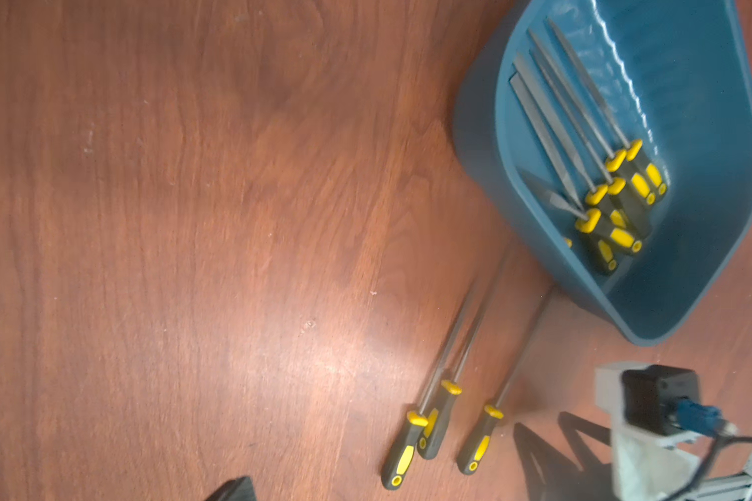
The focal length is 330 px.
distance from fingertips to the shallow teal-blue plastic storage box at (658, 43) (cm): 30.3
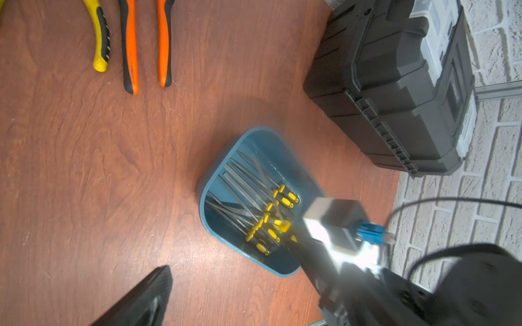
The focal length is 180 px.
distance from fingertips to the large black toolbox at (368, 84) (cm): 30.7
